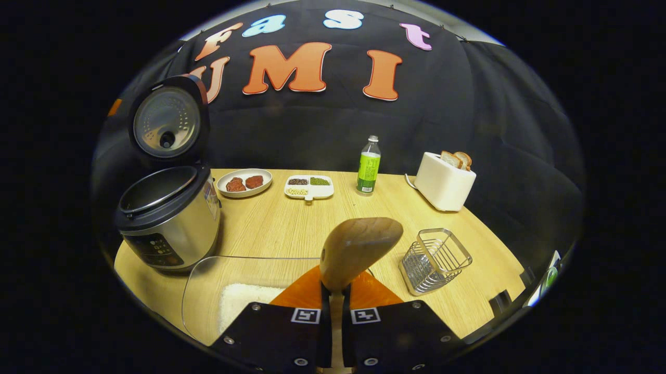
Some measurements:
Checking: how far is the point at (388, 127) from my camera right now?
65.6 cm
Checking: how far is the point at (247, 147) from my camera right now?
67.0 cm
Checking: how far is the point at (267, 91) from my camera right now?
53.8 cm
